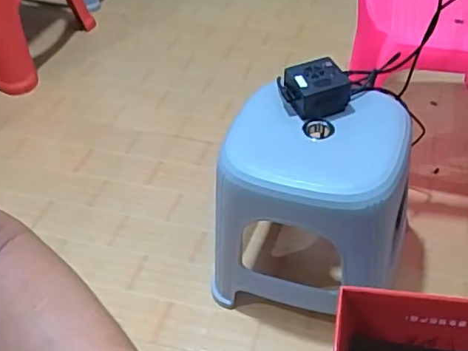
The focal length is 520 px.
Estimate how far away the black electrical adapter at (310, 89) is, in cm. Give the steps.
Edge pixels: (283, 100), (349, 80)
Real size ~ 10.2 cm
Size in the image = sqrt((349 - 283)**2 + (100 - 80)**2) = 69 px
Depth = focal length * real size / size in the image = 520 * 10.2 / 69 = 76.9 cm
